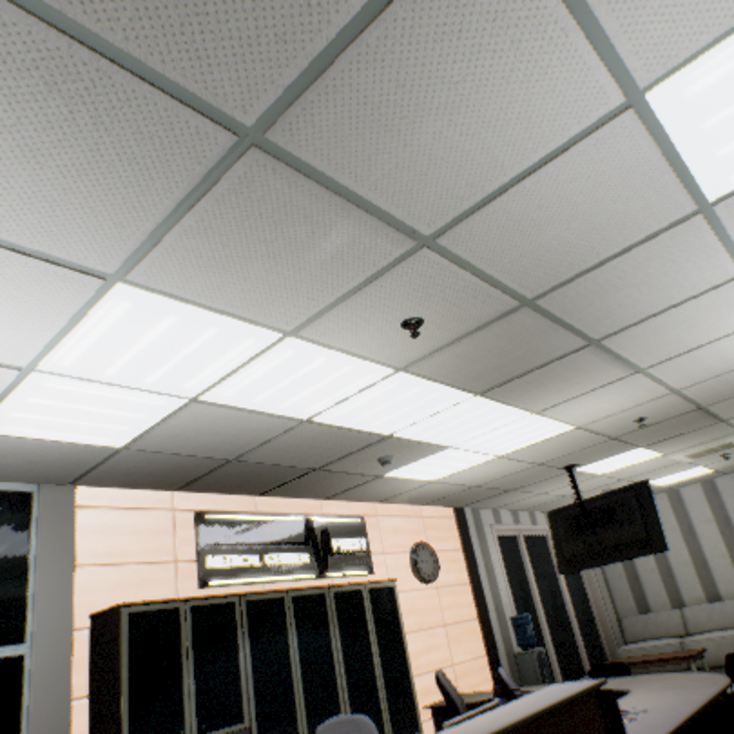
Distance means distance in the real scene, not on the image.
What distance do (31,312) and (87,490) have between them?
2.91 metres

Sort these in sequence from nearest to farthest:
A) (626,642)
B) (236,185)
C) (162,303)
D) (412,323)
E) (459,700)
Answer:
1. (236,185)
2. (162,303)
3. (412,323)
4. (459,700)
5. (626,642)

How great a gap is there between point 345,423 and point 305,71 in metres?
3.23

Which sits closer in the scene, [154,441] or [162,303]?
[162,303]

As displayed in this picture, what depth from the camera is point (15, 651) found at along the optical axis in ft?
13.9

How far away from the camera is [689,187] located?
9.00 ft

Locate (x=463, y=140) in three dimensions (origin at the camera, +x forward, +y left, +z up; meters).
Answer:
(2.22, -0.36, 0.85)

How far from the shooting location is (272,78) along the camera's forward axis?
6.09 ft

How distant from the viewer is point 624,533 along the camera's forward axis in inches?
271

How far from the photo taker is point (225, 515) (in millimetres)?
5958

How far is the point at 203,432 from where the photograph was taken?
14.5ft

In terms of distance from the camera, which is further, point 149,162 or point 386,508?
point 386,508

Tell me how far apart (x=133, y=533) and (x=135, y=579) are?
0.40 m

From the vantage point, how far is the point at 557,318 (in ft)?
12.3

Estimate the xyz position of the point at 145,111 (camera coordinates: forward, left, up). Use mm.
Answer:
(1882, 701, 807)

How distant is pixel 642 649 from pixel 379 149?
11629 millimetres

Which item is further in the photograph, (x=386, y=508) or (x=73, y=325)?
(x=386, y=508)

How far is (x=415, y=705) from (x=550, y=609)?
5.22 metres

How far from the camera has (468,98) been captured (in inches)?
80.8

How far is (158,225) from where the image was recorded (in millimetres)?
2368

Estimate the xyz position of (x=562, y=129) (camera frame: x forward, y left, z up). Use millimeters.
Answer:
(2259, -753, 907)

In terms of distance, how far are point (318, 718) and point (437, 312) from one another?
13.4ft

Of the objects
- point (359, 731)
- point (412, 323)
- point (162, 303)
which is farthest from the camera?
point (359, 731)
